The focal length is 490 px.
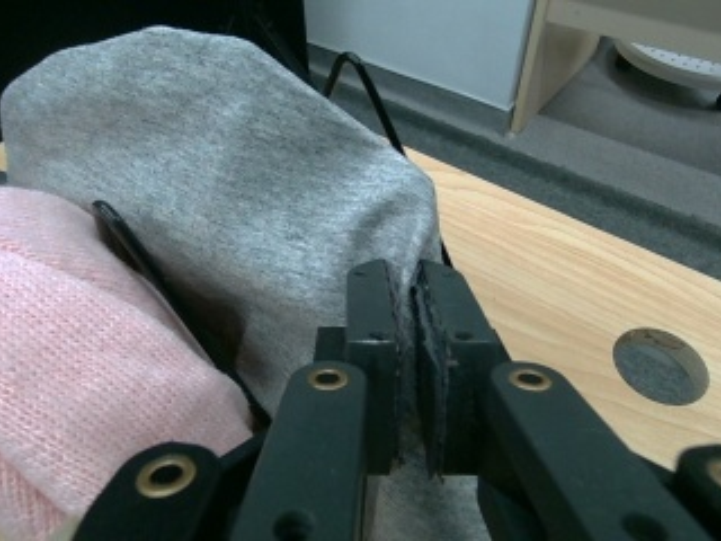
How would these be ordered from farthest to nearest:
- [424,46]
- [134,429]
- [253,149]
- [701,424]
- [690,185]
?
[424,46] > [690,185] > [701,424] > [253,149] > [134,429]

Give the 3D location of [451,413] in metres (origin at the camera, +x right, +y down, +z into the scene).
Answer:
(0.014, 0.022, 0.076)

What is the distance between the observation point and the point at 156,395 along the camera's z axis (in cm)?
8.9

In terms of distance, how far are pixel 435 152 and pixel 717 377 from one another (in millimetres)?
1186

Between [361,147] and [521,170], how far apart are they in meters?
1.304

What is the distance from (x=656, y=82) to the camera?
155.5cm

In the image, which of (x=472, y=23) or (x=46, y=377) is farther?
(x=472, y=23)

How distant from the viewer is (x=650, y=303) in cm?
30.3

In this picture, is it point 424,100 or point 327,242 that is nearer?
point 327,242

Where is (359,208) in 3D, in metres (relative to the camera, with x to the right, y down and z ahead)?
(0.000, -0.013, 0.105)

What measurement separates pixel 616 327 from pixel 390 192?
0.244 meters

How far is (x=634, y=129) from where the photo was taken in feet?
4.603

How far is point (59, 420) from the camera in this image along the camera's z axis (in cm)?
9.5

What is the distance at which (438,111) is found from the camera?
4.985 feet

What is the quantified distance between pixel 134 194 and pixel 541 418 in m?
0.105

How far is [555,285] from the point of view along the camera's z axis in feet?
1.037

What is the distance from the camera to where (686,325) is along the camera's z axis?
292 millimetres
